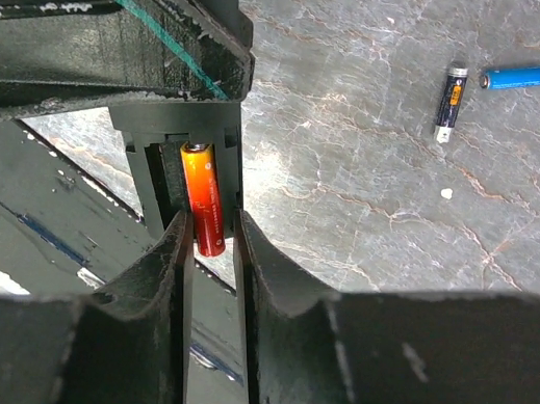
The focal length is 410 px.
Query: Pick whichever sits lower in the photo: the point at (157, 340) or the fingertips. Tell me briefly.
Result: The point at (157, 340) is lower in the photo.
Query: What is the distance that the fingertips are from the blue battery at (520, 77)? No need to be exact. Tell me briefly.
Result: Right now, the blue battery at (520, 77) is 7 in from the gripper tips.
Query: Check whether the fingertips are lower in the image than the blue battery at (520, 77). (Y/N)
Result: Y.
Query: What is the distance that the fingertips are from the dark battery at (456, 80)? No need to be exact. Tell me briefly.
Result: Right now, the dark battery at (456, 80) is 6 in from the gripper tips.
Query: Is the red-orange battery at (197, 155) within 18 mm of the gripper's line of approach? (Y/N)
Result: N
